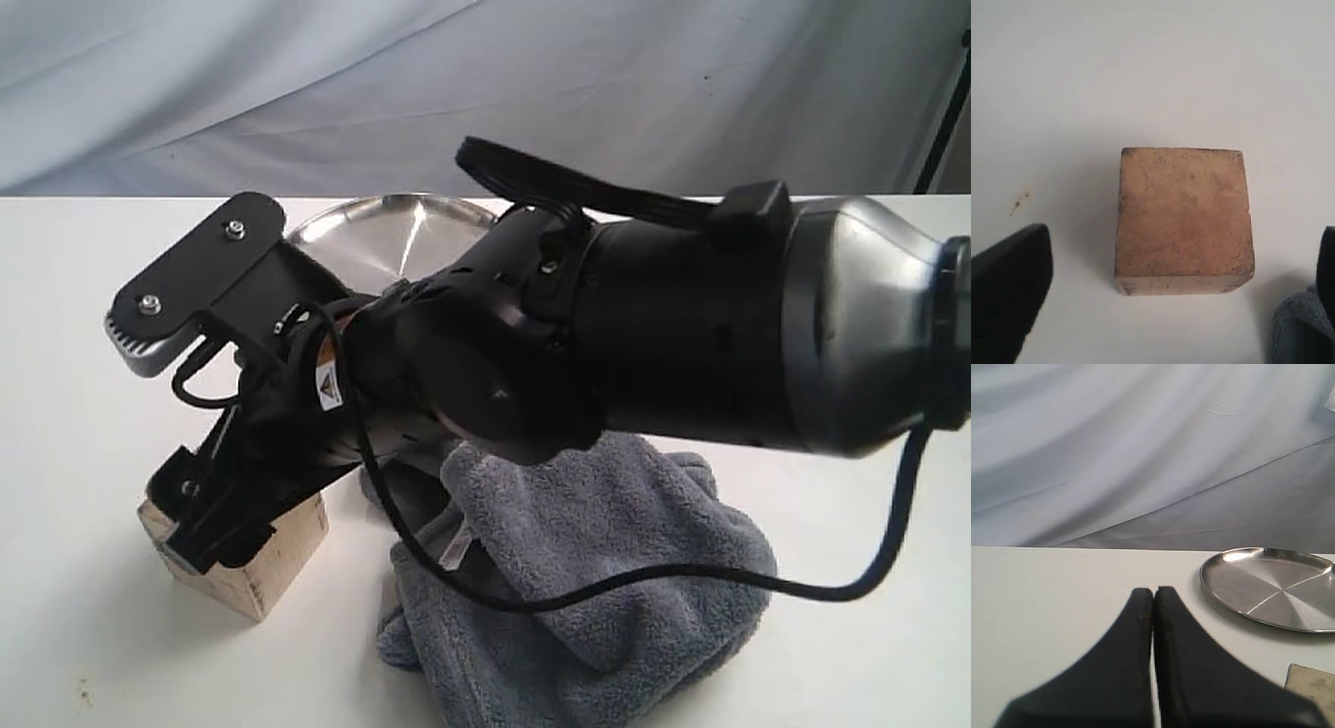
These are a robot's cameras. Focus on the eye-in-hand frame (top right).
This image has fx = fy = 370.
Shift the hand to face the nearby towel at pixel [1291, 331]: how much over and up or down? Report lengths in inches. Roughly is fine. 3 inches right and 5 inches down.
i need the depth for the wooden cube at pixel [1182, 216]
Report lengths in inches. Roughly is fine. Roughly 9 inches.
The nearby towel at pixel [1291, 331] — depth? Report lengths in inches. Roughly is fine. The nearby towel at pixel [1291, 331] sits about 10 inches away.
